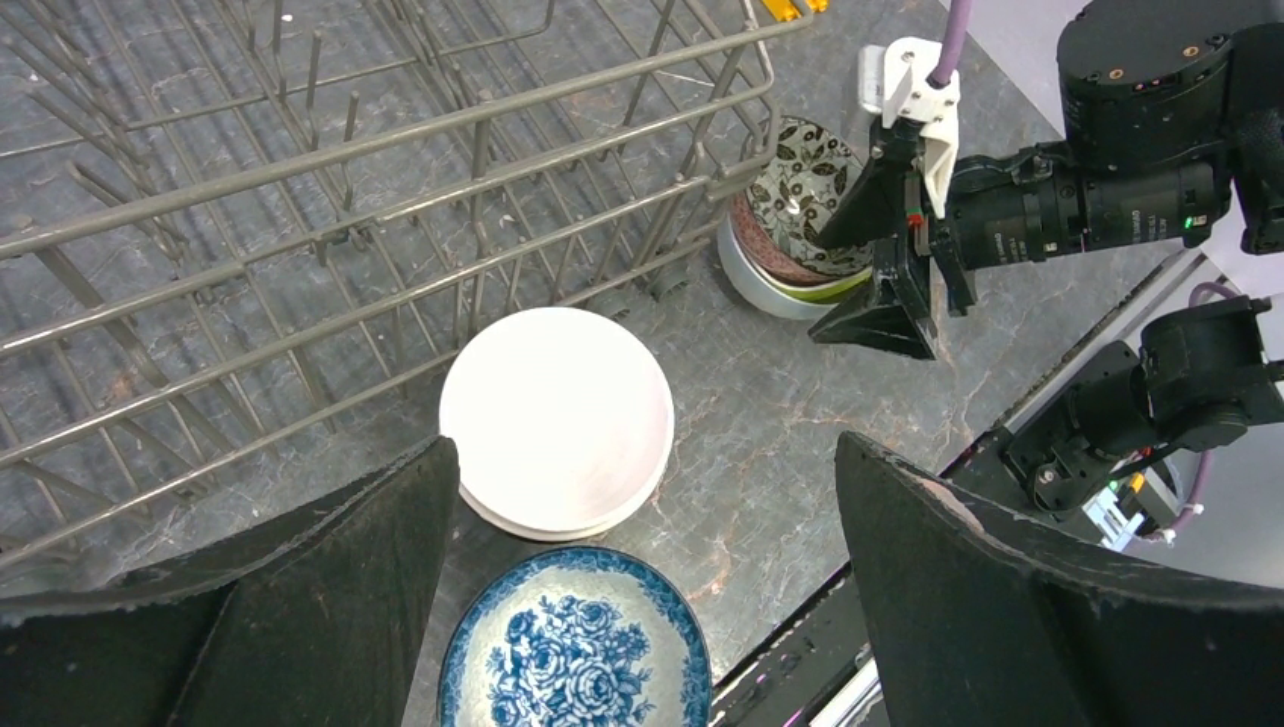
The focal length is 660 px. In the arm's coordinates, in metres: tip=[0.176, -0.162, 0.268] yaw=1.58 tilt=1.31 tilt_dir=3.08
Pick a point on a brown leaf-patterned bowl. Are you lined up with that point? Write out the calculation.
Brown leaf-patterned bowl: pixel (782, 211)
Spot straight below the gripper: (552, 551)
Offset right in the picture ≈ 0.148 m
Offset up in the picture ≈ 0.237 m
Picture right, in the arm's axes = (cos(yaw), sin(yaw)) = (cos(1.58), sin(1.58)) = (-0.009, 1.000)
Picture up, in the arm's axes = (-sin(yaw), cos(yaw)) = (-1.000, -0.009)
Move = offset right * picture right + offset up * picture up = 0.148 * (-0.009, 1.000) + 0.237 * (-1.000, -0.009) = (-0.238, 0.146) m
Goal = tip + move = (0.176, -0.162) + (-0.238, 0.146) = (-0.062, -0.016) m
Length of the move = sqrt((-0.238)^2 + 0.146^2) = 0.279 m
Lined up (within 0.02 m)? 0.279 >= 0.02, so no
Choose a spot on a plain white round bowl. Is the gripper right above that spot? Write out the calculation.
Plain white round bowl: pixel (768, 299)
Spot straight below the gripper: (552, 551)
Offset right in the picture ≈ 0.141 m
Offset up in the picture ≈ 0.177 m
Picture right, in the arm's axes = (cos(yaw), sin(yaw)) = (cos(1.58), sin(1.58)) = (-0.009, 1.000)
Picture up, in the arm's axes = (-sin(yaw), cos(yaw)) = (-1.000, -0.009)
Move = offset right * picture right + offset up * picture up = 0.141 * (-0.009, 1.000) + 0.177 * (-1.000, -0.009) = (-0.178, 0.139) m
Goal = tip + move = (0.176, -0.162) + (-0.178, 0.139) = (-0.002, -0.023) m
Length of the move = sqrt((-0.178)^2 + 0.139^2) = 0.226 m
Lined up (within 0.02 m)? 0.226 >= 0.02, so no
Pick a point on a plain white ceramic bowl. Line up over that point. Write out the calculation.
Plain white ceramic bowl: pixel (554, 397)
Spot straight below the gripper: (552, 551)
Offset right in the picture ≈ -0.004 m
Offset up in the picture ≈ 0.071 m
Picture right, in the arm's axes = (cos(yaw), sin(yaw)) = (cos(1.58), sin(1.58)) = (-0.009, 1.000)
Picture up, in the arm's axes = (-sin(yaw), cos(yaw)) = (-1.000, -0.009)
Move = offset right * picture right + offset up * picture up = -0.004 * (-0.009, 1.000) + 0.071 * (-1.000, -0.009) = (-0.071, -0.005) m
Goal = tip + move = (0.176, -0.162) + (-0.071, -0.005) = (0.105, -0.167) m
Length of the move = sqrt((-0.071)^2 + (-0.005)^2) = 0.071 m
Lined up already (within 0.02 m)? 0.071 >= 0.02, so no
